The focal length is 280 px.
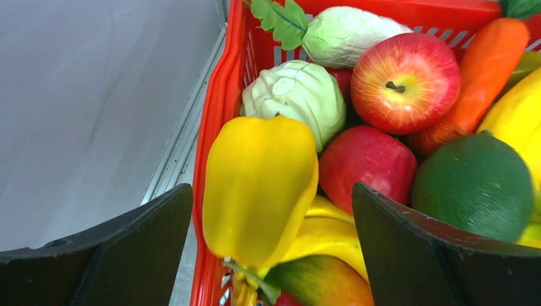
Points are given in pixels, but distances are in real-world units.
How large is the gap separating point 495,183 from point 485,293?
5.09 inches

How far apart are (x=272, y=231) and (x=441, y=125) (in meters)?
0.155

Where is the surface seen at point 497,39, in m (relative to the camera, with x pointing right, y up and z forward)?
(0.193, 0.099, 0.237)

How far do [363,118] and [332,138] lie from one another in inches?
1.15

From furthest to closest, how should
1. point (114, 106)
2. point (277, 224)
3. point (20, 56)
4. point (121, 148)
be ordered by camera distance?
point (121, 148) > point (114, 106) > point (20, 56) > point (277, 224)

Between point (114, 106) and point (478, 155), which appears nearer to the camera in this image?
point (478, 155)

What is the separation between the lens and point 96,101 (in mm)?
278

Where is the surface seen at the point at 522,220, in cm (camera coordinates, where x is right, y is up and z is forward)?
(14.4, -3.8, 15.8)

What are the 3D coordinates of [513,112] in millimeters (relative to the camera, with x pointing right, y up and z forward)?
(200, 35, 228)

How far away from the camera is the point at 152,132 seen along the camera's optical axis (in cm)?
41.0

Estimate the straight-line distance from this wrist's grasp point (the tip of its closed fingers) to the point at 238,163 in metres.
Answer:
0.025

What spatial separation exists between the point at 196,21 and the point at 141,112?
0.167 metres

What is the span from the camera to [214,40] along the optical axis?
50.5 cm

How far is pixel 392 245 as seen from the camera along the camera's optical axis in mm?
98

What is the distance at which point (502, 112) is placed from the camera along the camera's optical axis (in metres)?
0.230

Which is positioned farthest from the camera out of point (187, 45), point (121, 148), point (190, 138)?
point (190, 138)

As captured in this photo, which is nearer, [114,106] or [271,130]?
[271,130]

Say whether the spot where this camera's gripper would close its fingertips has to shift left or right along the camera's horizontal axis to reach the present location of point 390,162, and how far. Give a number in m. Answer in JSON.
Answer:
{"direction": "right", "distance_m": 0.085}

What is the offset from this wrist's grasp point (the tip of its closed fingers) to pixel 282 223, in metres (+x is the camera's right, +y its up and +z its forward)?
(0.006, -0.021, 0.009)

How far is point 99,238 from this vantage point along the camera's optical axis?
0.077 metres

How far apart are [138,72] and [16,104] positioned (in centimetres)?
14.2

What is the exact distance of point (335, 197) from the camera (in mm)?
212

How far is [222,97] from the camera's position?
0.209m

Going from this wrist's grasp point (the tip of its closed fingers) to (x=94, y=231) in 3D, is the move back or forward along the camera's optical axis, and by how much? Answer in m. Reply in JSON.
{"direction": "back", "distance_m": 0.064}

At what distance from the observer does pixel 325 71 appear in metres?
0.218

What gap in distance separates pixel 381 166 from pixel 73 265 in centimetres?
18.2

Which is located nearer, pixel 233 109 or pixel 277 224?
pixel 277 224
